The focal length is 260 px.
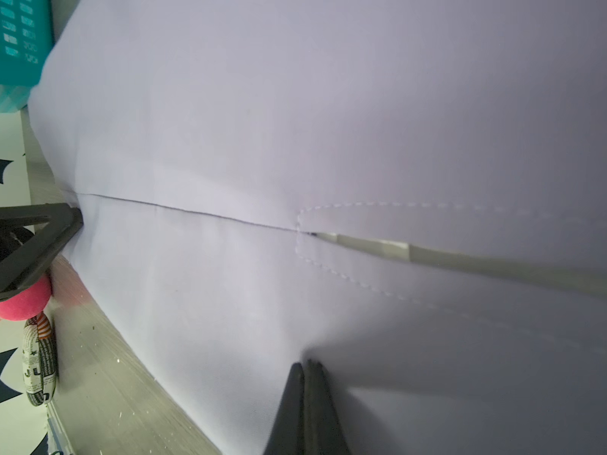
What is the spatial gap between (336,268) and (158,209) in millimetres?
107

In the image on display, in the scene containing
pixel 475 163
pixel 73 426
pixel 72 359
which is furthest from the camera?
pixel 73 426

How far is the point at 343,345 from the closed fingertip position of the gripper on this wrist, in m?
0.021

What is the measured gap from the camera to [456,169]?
60 mm

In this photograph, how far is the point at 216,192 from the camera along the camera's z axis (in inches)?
4.20

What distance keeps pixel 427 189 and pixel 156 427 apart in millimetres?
255

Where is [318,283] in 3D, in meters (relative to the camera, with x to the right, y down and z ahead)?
(0.005, 0.018, 0.086)

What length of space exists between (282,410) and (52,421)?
787 millimetres

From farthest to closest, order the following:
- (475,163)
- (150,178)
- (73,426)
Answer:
1. (73,426)
2. (150,178)
3. (475,163)

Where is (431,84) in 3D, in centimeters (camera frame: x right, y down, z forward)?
(3.1, -3.2, 6.1)

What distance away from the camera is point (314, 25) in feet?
0.249

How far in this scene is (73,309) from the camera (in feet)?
1.132

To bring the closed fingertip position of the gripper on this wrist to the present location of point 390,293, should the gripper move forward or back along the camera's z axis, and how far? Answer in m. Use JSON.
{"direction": "back", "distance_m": 0.019}

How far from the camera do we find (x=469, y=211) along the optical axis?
0.060 meters

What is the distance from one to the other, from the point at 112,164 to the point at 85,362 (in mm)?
290

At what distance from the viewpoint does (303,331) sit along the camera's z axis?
92mm

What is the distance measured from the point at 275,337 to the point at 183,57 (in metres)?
0.118

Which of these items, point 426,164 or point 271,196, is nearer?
point 426,164

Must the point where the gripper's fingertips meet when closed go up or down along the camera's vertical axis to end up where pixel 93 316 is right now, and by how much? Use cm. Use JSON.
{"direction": "down", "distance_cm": 4.0}

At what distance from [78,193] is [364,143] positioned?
0.904 feet

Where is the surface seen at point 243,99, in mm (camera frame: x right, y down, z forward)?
(-22, -44, 95)

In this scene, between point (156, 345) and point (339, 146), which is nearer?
point (339, 146)

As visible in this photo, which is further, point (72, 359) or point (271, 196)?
point (72, 359)

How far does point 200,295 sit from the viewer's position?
119 millimetres

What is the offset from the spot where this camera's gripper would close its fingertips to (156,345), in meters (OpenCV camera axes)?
(-0.087, 0.014, 0.057)

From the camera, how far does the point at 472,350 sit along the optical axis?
2.50 inches

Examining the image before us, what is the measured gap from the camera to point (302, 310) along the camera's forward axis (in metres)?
0.091
